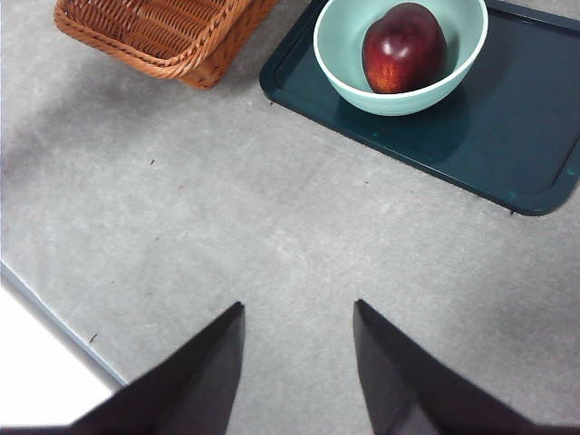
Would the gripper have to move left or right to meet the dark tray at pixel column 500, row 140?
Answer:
Right, no doubt.
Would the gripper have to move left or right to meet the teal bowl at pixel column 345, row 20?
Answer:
Right, no doubt.
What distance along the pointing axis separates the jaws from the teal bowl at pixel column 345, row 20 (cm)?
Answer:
About 25.7 cm, forward only.
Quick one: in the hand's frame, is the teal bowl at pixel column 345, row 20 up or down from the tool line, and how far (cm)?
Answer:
Go 9.9 cm up.
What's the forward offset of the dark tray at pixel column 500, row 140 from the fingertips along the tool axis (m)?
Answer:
Roughly 0.196 m ahead of the tips.
